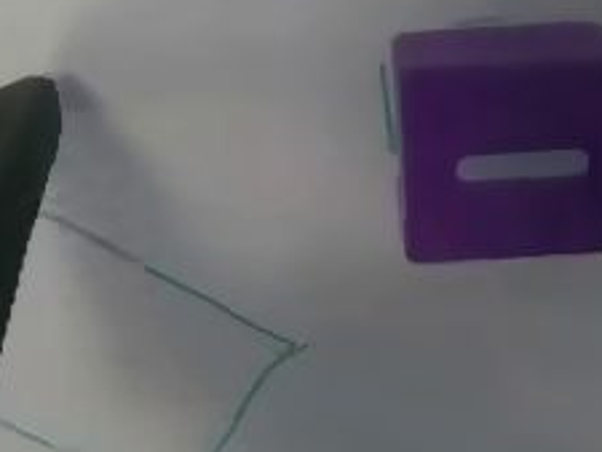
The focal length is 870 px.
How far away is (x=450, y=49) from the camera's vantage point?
0.375 feet

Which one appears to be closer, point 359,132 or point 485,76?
point 485,76

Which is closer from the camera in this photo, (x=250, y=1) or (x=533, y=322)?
(x=250, y=1)

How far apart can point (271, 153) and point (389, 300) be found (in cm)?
3.3

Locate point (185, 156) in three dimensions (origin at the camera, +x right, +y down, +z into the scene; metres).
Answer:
(-0.017, -0.011, 0.132)

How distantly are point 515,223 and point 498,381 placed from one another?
43 mm

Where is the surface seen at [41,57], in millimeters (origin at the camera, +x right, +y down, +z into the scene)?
(-38, -25, 125)

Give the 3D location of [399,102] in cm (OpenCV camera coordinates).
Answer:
(1.3, -1.6, 11.3)

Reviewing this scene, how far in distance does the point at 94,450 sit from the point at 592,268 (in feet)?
0.306

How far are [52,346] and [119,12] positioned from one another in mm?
60

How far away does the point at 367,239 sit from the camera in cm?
13.9

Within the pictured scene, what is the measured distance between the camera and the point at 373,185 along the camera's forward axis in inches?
5.30

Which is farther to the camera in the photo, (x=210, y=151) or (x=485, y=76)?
(x=210, y=151)

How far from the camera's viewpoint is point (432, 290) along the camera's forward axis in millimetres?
144

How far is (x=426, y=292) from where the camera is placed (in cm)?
14.4

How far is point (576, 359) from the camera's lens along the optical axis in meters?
0.150

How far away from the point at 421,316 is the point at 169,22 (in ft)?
0.208

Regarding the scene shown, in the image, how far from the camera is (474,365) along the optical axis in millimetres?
151

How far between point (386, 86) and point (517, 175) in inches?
0.94

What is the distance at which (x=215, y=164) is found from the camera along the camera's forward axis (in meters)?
0.133

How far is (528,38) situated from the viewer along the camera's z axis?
0.115 m
